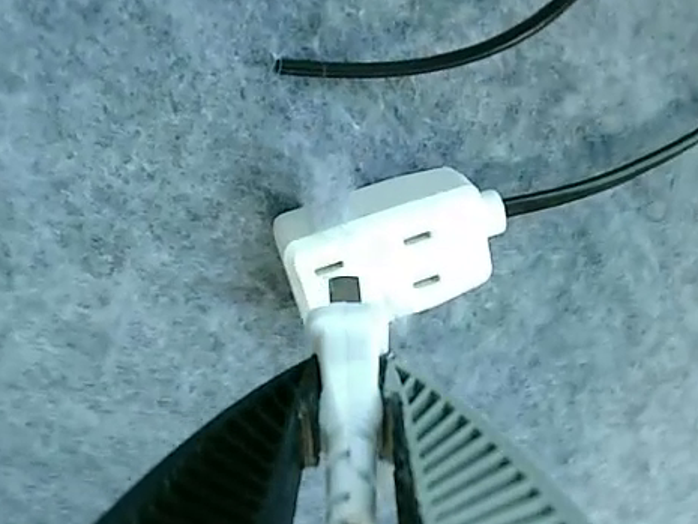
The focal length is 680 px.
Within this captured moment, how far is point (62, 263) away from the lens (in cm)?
16.4

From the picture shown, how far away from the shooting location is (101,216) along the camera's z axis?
0.162 meters

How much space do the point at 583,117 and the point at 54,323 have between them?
145 mm

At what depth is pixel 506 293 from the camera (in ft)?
0.641

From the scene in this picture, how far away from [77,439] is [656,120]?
0.179 m

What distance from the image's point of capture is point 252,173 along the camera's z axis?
16.6 centimetres

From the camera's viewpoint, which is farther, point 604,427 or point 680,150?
point 604,427

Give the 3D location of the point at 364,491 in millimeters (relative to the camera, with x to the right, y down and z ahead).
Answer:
(3, 39, 114)

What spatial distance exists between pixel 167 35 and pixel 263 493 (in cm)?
10.3

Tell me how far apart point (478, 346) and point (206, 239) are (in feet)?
0.280

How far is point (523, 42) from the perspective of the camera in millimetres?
170

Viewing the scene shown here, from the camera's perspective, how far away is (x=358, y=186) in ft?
0.570

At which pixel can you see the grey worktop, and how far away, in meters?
[71, 153], 0.156 meters

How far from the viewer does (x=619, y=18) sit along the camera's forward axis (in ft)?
0.569

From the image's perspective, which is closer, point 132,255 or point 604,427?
point 132,255

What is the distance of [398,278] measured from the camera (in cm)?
16.2

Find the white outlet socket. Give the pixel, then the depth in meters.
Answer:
[394, 240], 0.159 meters

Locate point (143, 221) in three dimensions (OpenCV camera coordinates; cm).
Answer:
(-4.9, -1.0, 16.5)

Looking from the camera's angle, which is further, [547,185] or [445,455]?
[547,185]

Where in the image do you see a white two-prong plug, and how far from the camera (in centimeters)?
(347, 335), 13.1 centimeters
